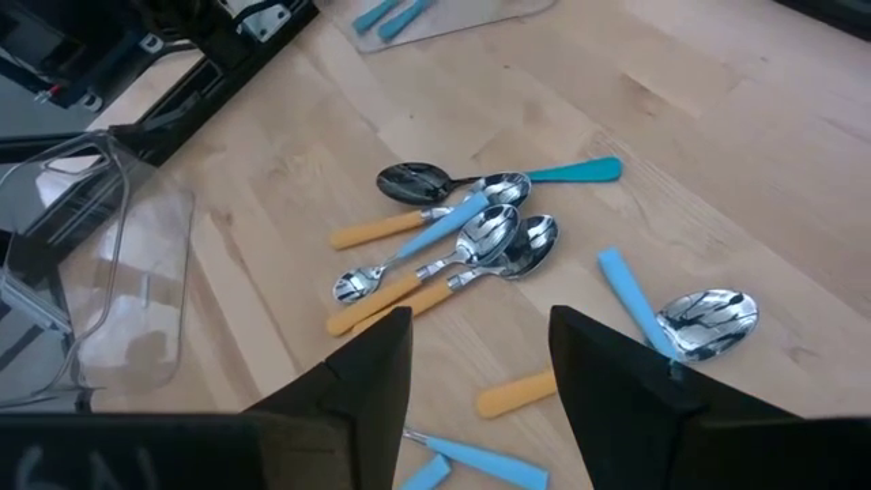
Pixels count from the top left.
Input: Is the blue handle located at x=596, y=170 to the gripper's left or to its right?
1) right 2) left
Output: 1
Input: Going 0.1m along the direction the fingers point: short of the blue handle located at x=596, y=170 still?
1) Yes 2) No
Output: 1
